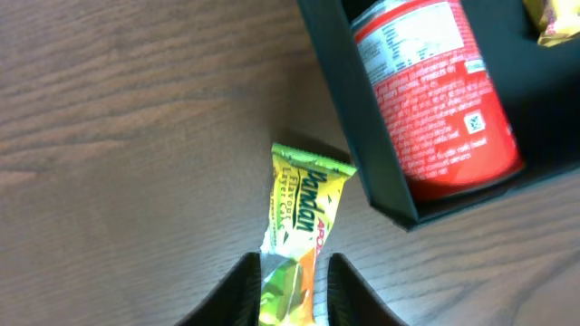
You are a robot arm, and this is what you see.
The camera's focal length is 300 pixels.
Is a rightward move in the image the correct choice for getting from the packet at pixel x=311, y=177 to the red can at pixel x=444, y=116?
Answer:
Yes.
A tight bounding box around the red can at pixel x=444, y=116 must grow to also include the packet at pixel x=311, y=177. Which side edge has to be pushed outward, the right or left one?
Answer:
Left.
